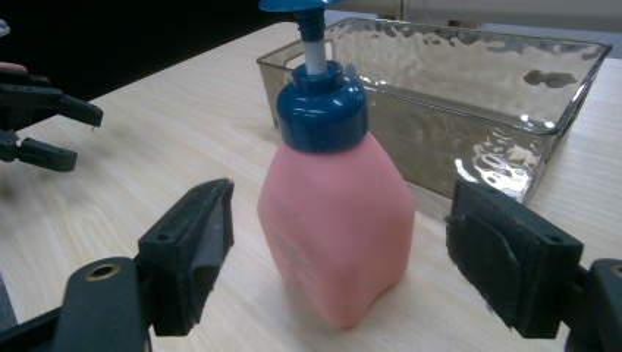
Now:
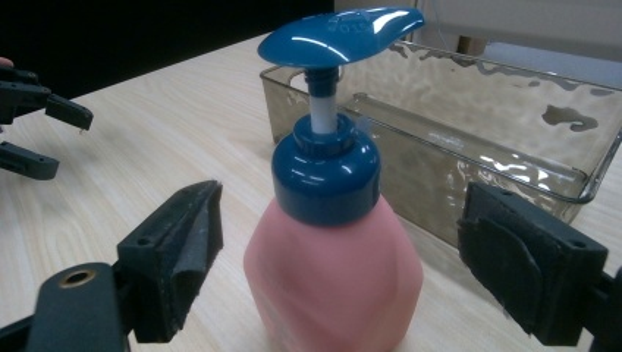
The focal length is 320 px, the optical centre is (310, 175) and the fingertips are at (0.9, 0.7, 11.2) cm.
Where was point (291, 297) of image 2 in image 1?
[301, 220]
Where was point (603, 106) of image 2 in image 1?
[577, 61]
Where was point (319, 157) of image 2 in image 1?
[316, 95]
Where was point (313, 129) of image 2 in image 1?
[307, 72]
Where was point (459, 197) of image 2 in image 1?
[447, 149]
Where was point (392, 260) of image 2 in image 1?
[384, 185]
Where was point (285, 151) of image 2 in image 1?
[286, 96]
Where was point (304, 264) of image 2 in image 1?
[310, 191]
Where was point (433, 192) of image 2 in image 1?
[423, 150]
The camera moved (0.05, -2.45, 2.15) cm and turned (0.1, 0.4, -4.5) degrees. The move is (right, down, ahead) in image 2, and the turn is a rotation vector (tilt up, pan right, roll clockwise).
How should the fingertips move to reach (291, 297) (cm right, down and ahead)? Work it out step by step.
In image 1: (301, 220)
Lens distortion: small
With the camera's turn undone = (301, 220) rotated by (-0.1, -0.4, 4.5) degrees = (295, 220)
Disparity in y = 220 - 297 = -77 px
Pixels from centre = 220 - 175 = 45 px
Depth = (focal length · move down - pixels from centre · move ahead) / disparity = (320 · (-2.45) - 45 · 2.15) / (-77) = (-784 - 96.75) / (-77) = -880.75 / (-77) = 11.4 cm
Right of the camera = (x - centre x) · depth / focal length = (291 - 310) · 11.4 / 320 = -0.7 cm
Down from the camera = (y - centre y) · depth / focal length = (297 - 175) · 11.4 / 320 = 4.3 cm
From the fingertips = (right, down, depth) - fingertips = (-0.7, 4.3, 11.4) - (0.9, 0.7, 11.2) = (-1.6, 3.6, 0.2) cm
If I closed now, would that point be between the fingertips? no
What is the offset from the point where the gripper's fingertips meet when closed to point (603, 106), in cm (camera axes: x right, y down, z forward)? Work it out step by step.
In image 1: (577, 61)
Lens distortion: small
With the camera's turn undone = (577, 61) rotated by (-0.1, -0.4, 4.5) degrees = (581, 83)
Disparity in y = 83 - 106 = -23 px
Pixels from centre = 83 - 175 = -92 px
Depth = (focal length · move down - pixels from centre · move ahead) / disparity = (320 · (-2.45) - (-92) · 2.15) / (-23) = (-784 - (-197.8)) / (-23) = -586.2 / (-23) = 25.5 cm
Right of the camera ≈ 23.6 cm
Down from the camera ≈ -5.6 cm
From the fingertips = (right, down, depth) - fingertips = (23.6, -5.6, 25.5) - (0.9, 0.7, 11.2) = (22.7, -6.3, 14.3) cm
If I closed now, would that point be between the fingertips? no
